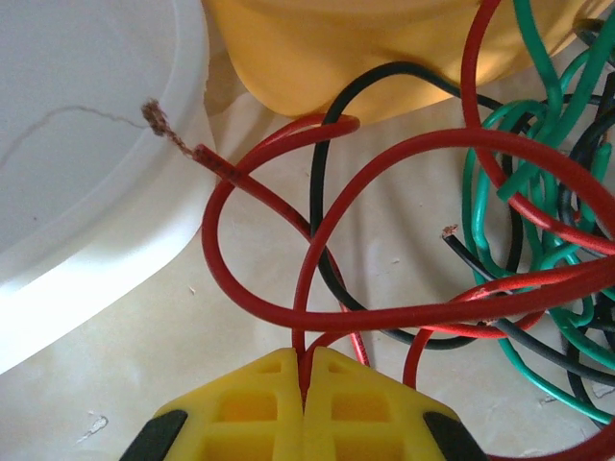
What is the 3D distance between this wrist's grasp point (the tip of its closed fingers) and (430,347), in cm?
4.5

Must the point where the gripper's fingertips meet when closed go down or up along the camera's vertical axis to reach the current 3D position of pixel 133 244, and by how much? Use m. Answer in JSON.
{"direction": "up", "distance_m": 0.032}

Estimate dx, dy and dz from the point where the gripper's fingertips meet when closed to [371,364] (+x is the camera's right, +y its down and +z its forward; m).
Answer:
(0.021, 0.006, 0.023)

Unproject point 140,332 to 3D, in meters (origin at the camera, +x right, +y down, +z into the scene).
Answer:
(-0.051, 0.032, 0.120)

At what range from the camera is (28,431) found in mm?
112

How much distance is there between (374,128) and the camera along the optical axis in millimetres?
142

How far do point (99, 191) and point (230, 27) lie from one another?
0.227 feet

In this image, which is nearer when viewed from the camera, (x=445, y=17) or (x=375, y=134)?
(x=445, y=17)

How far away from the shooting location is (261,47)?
4.19 inches

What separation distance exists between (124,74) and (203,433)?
0.459 ft

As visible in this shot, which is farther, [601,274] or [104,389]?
[104,389]

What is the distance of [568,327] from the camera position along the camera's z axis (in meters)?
0.108

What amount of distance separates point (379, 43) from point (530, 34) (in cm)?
3.7

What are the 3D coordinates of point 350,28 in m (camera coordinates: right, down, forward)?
(0.012, -0.051, 0.093)

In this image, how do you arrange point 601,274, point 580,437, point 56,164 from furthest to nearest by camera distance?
point 56,164 → point 580,437 → point 601,274

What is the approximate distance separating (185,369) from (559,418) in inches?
4.47

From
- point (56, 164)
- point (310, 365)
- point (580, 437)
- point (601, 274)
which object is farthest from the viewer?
point (56, 164)

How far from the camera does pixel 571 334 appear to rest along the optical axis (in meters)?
0.107

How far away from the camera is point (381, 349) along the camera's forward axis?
4.64 inches

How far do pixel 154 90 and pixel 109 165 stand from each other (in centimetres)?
3.4

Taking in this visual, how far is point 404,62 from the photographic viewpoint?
0.111 m

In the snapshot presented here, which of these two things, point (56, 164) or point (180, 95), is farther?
point (56, 164)

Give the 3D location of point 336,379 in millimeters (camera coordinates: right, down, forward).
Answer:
(7, 30, 76)

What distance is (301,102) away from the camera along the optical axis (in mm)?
126

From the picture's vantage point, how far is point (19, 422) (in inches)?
4.43

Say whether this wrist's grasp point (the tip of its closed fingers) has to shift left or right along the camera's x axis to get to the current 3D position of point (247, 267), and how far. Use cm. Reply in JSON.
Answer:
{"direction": "left", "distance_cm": 1.9}
